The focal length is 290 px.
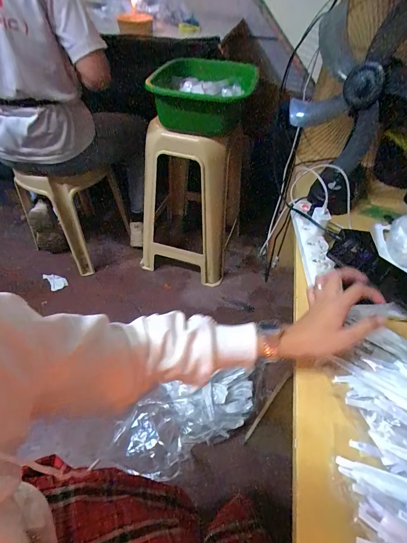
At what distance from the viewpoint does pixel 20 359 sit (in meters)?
0.19

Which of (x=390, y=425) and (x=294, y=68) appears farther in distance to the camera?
(x=294, y=68)

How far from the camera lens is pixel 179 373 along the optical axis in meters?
0.36

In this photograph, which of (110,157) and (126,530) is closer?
(126,530)

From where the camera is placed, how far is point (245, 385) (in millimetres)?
916

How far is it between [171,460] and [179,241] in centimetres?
104.3

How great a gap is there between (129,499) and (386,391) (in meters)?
0.39

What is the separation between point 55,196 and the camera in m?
1.03

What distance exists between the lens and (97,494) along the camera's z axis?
1.272 ft

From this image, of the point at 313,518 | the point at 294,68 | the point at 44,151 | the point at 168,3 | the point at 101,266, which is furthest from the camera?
the point at 101,266

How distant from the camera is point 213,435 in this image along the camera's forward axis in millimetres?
810

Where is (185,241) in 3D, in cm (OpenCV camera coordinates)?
(-9.6, -16.3, 153.6)

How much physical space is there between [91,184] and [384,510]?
41.99 inches

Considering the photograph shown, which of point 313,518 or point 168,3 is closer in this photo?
point 313,518

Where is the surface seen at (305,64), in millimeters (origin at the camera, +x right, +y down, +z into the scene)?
(249, -507, 701)

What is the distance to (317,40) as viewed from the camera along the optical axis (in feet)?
2.10

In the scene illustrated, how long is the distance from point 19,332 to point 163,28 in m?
1.23

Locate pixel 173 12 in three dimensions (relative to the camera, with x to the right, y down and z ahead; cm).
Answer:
(-10.3, -90.2, 100.0)

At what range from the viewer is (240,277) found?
1.25m

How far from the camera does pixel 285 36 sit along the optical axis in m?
0.87

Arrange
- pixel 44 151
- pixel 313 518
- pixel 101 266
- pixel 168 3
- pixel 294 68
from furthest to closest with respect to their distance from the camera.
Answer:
pixel 101 266, pixel 168 3, pixel 44 151, pixel 294 68, pixel 313 518

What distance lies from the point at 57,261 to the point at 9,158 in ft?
1.75

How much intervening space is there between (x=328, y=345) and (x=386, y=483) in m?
0.15
